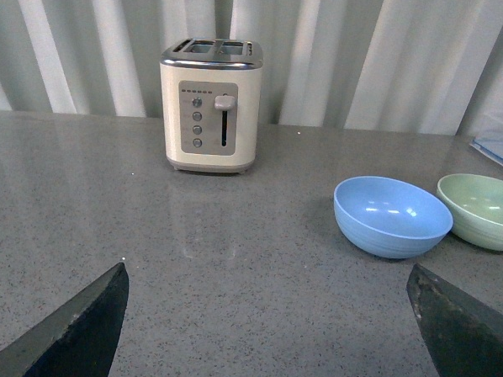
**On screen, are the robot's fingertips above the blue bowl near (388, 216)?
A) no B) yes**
A

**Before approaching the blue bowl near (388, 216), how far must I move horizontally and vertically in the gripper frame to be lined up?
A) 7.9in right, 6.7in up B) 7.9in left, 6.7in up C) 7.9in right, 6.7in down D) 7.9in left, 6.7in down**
C

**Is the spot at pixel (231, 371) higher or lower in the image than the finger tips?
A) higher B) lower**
B

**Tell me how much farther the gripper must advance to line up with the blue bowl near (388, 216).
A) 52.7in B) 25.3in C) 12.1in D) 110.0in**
C

